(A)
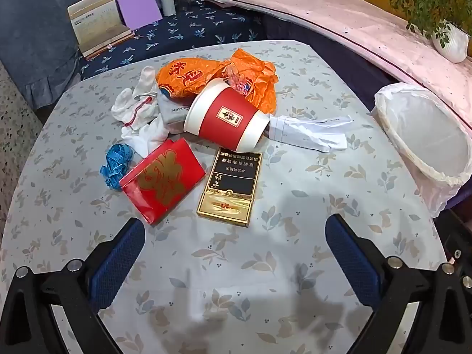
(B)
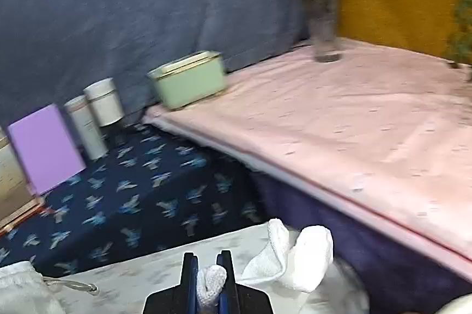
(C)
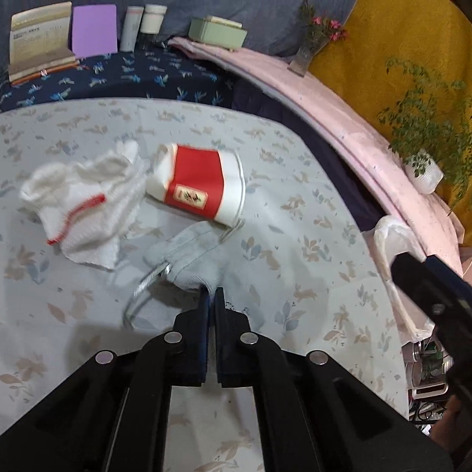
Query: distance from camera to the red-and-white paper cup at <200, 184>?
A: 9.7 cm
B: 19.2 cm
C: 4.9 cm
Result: B: 19.2 cm
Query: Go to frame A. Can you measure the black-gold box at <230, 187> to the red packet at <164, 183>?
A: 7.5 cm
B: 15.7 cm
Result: A: 7.5 cm
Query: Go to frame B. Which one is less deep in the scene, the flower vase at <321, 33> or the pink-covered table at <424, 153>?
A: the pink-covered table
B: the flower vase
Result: A: the pink-covered table
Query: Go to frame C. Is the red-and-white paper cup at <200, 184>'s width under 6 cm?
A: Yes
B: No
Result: B: No
